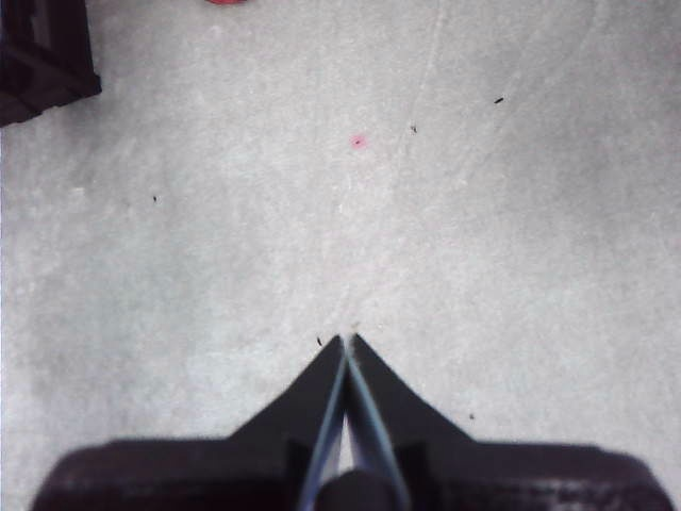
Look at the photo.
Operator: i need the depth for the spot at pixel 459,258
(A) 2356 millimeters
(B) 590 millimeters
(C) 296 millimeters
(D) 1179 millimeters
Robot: C
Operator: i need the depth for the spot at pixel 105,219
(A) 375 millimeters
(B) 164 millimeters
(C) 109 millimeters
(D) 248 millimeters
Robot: A
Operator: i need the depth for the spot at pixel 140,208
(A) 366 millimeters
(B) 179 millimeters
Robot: A
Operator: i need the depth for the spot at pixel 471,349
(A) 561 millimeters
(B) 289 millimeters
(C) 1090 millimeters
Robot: B
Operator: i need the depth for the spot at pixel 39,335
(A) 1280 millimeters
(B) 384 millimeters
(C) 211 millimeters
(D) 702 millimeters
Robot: B
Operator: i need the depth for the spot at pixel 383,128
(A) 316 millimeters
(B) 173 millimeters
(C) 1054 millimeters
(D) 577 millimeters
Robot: A
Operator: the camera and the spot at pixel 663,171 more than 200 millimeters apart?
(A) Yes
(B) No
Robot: A
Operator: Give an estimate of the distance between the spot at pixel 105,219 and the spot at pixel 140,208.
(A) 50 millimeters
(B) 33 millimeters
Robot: B
